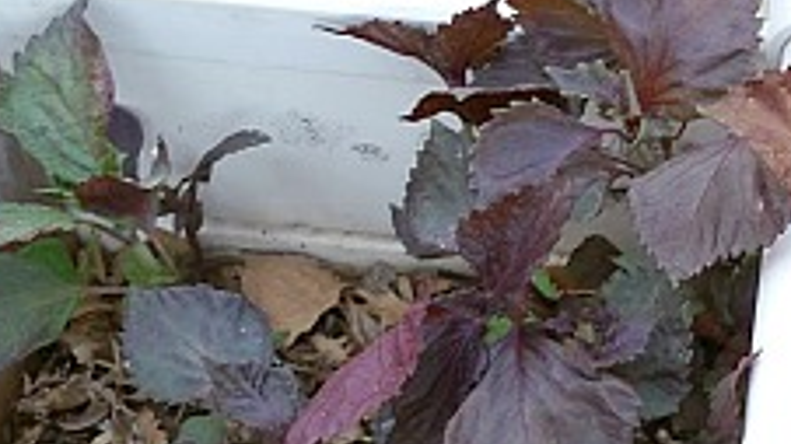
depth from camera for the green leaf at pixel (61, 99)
About 40.2 inches

